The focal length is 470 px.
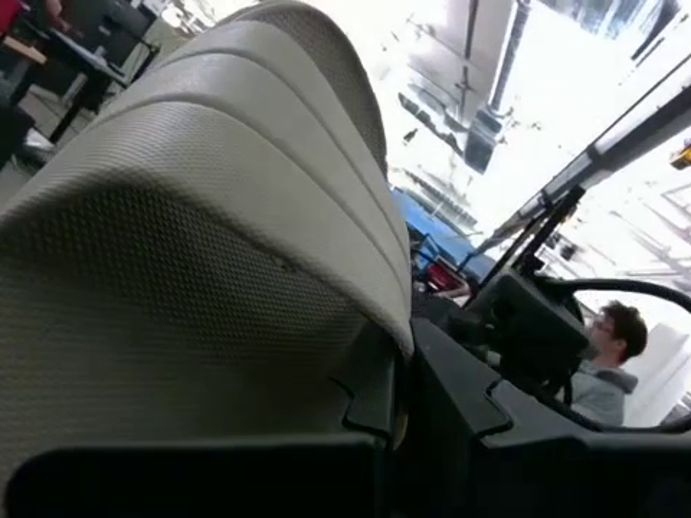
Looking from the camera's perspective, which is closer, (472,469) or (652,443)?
(652,443)

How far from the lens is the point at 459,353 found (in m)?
0.084

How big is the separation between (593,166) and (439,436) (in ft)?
9.233

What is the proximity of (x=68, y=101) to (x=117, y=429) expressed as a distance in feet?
16.787

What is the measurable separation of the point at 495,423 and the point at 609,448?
0.087 ft

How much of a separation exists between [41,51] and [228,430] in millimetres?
4470

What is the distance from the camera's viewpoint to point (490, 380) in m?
0.073

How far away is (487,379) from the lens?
7.3 centimetres

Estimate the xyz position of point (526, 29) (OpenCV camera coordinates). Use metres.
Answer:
(1.154, -1.464, 2.919)

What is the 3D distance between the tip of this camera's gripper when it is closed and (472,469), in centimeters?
5.1

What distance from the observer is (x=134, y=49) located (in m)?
4.450

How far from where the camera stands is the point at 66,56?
3.843 m

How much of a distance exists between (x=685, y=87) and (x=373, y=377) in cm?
197.5

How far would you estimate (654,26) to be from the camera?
6.167 feet

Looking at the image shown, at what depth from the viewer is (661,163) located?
304.8cm

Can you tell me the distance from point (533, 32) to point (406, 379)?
3.387 m

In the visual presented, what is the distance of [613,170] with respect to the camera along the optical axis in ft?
7.892

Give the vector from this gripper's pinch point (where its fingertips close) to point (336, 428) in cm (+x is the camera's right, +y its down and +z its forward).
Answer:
(-1.6, 0.2, -4.9)

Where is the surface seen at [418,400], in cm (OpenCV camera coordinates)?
(1.4, 2.6, 8.6)

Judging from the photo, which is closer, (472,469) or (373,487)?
(373,487)

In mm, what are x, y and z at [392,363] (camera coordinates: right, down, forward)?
(8, 18, 80)

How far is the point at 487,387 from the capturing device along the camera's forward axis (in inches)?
2.76

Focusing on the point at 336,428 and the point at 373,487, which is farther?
the point at 336,428
